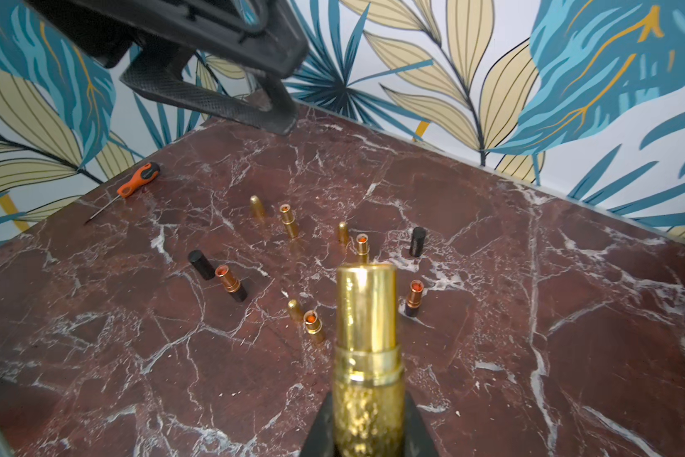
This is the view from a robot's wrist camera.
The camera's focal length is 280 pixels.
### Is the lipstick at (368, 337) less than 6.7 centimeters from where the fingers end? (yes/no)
yes

